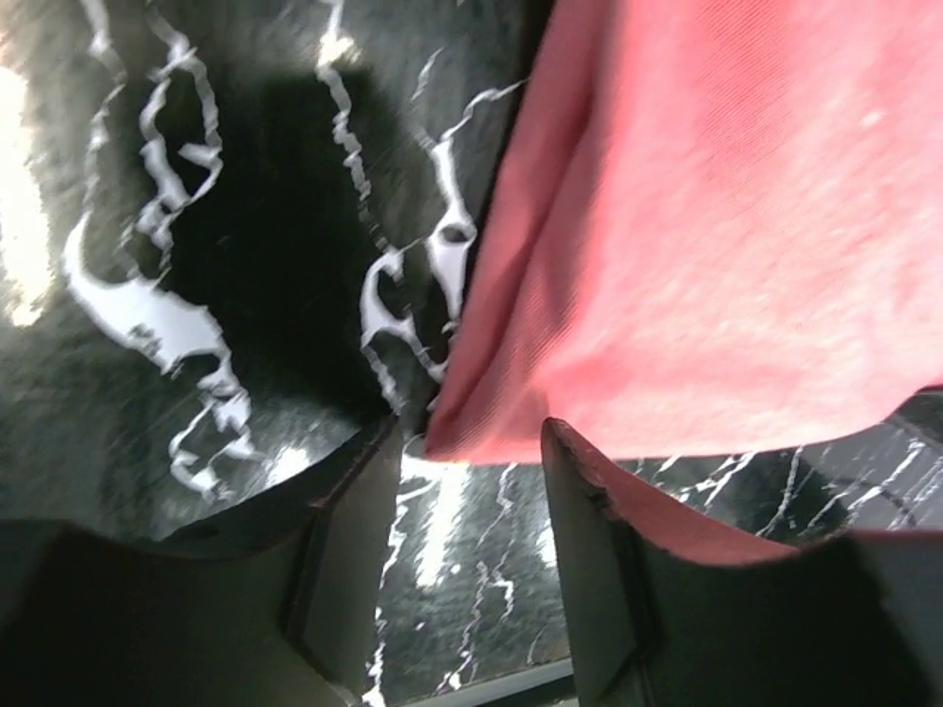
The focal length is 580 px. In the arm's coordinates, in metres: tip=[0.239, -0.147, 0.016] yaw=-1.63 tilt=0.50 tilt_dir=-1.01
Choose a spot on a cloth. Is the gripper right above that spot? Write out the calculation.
Cloth: pixel (709, 271)
Going straight down, the gripper lands at: (466, 433)
Offset right in the image: about 0.064 m
Offset up in the image: about 0.038 m
Image right, in the arm's axes = (cos(yaw), sin(yaw)) = (cos(-1.63), sin(-1.63)) = (-0.059, -0.998)
Image up, in the arm's axes = (-sin(yaw), cos(yaw)) = (0.998, -0.059)
Move = offset right * image right + offset up * image up = 0.064 * (-0.059, -0.998) + 0.038 * (0.998, -0.059) = (0.034, -0.066) m
Target = tip + move = (0.239, -0.147) + (0.034, -0.066) = (0.273, -0.213) m
Length of the move = sqrt(0.034^2 + (-0.066)^2) = 0.074 m
Lined up (within 0.02 m)? 0.074 >= 0.02, so no
